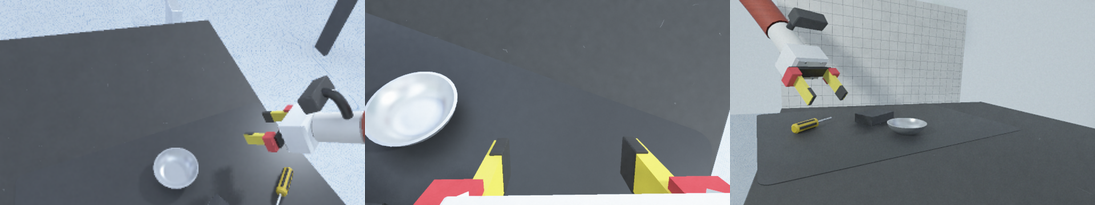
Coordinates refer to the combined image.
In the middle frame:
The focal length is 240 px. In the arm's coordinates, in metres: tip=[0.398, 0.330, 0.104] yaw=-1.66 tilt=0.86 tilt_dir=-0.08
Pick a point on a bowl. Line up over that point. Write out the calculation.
Bowl: at (410, 109)
Going straight down, the gripper lands at: (560, 194)
Gap right in the picture ≈ -0.156 m
Gap up in the picture ≈ 0.088 m
Picture right, in the arm's axes = (cos(yaw), sin(yaw)) = (cos(-1.66), sin(-1.66)) = (-0.089, -0.996)
Picture up, in the arm's axes = (-sin(yaw), cos(yaw)) = (0.996, -0.089)
Move = gap right · picture right + gap up · picture up = -0.156 · (-0.089, -0.996) + 0.088 · (0.996, -0.089) = (0.102, 0.148) m
Target = tip + move = (0.398, 0.330) + (0.102, 0.148) = (0.500, 0.478) m
Length of the move = √(0.102² + 0.148²) = 0.180 m
Already lined up (within 0.02 m)? 0.180 ≥ 0.02, so no
